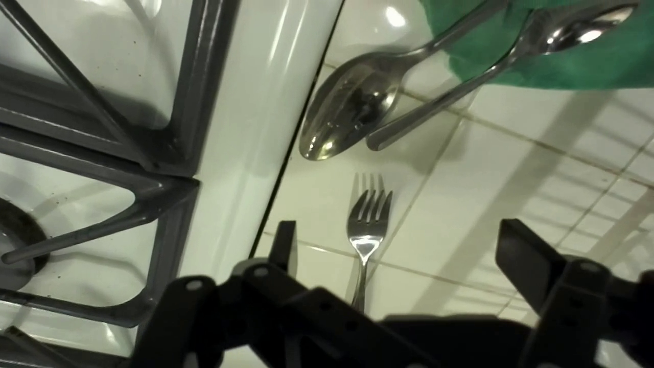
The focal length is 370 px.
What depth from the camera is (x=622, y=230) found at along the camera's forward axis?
24.6 centimetres

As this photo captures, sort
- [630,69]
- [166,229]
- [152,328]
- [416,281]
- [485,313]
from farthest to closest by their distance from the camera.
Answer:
[485,313]
[416,281]
[166,229]
[630,69]
[152,328]

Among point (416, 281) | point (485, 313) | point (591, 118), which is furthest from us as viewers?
point (485, 313)

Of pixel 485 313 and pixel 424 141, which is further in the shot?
pixel 485 313

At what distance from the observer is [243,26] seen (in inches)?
6.93

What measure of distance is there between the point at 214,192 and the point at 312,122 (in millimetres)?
89

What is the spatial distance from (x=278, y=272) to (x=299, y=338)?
2.5 centimetres

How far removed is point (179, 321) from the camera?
0.302 feet

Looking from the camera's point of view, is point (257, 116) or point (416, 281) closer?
point (257, 116)

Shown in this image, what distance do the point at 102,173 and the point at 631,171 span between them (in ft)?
1.014

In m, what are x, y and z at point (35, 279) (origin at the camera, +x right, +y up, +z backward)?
(-0.241, -0.075, -0.306)

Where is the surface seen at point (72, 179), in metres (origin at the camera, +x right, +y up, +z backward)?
(-0.175, 0.005, -0.255)

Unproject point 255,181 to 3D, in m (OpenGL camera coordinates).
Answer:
(-0.044, 0.004, -0.222)

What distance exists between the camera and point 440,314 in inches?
11.22

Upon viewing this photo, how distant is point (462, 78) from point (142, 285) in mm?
286

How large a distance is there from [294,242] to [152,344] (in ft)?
0.206

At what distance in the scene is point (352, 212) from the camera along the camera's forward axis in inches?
9.04

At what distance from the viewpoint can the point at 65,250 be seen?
0.956ft

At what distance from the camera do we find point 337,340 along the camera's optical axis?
0.080 metres

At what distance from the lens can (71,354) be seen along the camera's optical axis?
0.324 metres

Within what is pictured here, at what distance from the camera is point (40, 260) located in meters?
0.272

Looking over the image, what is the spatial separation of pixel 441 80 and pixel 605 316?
0.129m

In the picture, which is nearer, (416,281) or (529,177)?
(529,177)
